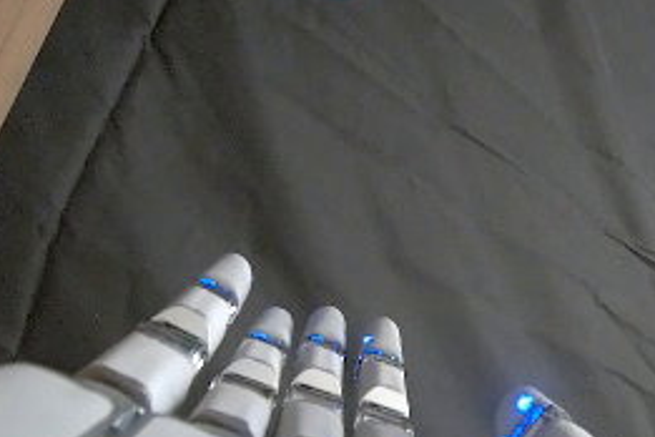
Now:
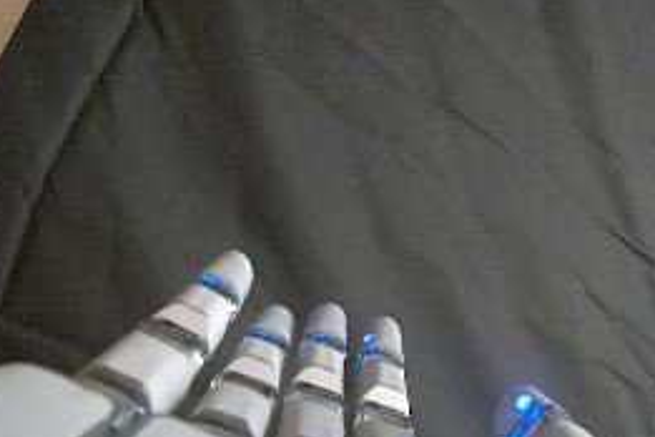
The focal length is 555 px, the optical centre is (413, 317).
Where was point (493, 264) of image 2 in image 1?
[503, 280]
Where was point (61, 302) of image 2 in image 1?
[80, 340]
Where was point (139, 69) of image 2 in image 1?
[149, 104]
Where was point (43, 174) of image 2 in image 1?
[59, 214]
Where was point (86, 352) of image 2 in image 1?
hidden
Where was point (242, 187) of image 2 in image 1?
[253, 216]
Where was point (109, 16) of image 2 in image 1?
[118, 54]
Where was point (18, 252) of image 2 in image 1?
[37, 292]
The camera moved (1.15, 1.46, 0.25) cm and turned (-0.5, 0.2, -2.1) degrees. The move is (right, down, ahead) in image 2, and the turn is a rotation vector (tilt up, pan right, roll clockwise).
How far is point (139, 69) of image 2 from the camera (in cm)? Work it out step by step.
In image 1: (149, 104)
Lens distortion: small, but non-square pixels can throw off triangulation
Depth ≈ 48.9 cm
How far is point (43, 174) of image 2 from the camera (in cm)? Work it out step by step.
In image 1: (59, 214)
Lens distortion: small, but non-square pixels can throw off triangulation
Depth ≈ 44.8 cm
